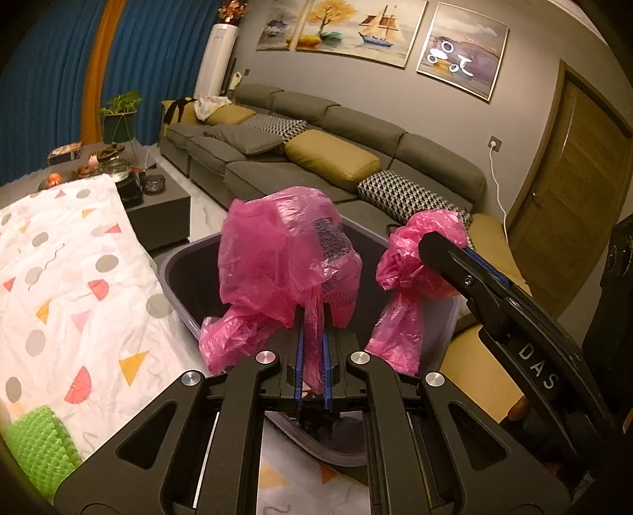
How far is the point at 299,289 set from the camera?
9.4 cm

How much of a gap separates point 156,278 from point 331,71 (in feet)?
7.532

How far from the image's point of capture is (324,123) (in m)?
1.741

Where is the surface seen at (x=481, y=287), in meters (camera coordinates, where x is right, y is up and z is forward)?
(0.073, -0.015, 0.086)

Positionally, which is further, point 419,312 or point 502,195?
point 502,195

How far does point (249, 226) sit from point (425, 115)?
189.2 cm

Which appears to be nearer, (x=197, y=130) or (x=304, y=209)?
(x=304, y=209)

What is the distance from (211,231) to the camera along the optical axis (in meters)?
1.367

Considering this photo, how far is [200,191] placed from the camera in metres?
1.705

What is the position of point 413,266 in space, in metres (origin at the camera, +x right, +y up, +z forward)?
(0.059, -0.008, 0.135)

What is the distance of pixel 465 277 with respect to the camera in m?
0.098

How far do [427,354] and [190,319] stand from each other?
0.196m

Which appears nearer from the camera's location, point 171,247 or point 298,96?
point 171,247

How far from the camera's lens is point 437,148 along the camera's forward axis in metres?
1.363

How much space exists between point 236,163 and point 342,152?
0.682m

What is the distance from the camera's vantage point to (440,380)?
6.0 centimetres

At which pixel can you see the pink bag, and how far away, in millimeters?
[289, 261], 91 millimeters

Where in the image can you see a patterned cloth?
(79, 285)

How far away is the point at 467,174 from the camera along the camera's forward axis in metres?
1.267

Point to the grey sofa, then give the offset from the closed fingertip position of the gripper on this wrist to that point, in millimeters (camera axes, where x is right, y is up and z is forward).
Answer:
(362, 128), offset (358, 939, 1442)
